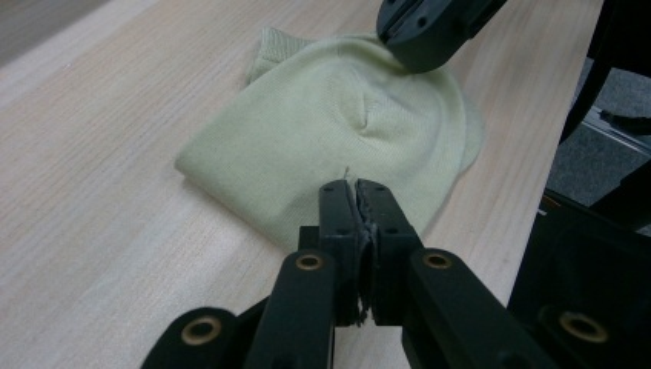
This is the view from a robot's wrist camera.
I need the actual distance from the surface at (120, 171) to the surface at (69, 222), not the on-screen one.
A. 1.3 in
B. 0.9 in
B. 0.9 in
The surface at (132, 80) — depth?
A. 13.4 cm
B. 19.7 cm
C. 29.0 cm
A. 13.4 cm
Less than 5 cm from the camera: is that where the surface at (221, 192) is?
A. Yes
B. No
B. No
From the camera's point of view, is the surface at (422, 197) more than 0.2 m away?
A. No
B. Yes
A. No
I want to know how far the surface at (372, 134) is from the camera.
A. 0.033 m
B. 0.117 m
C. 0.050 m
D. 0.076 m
B. 0.117 m
